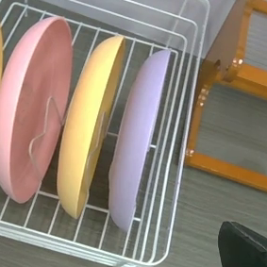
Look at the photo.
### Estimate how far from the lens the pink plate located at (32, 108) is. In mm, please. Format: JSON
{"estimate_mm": 411}

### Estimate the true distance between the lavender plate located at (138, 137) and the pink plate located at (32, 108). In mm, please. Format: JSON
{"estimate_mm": 160}

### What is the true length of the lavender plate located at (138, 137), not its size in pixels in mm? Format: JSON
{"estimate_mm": 161}

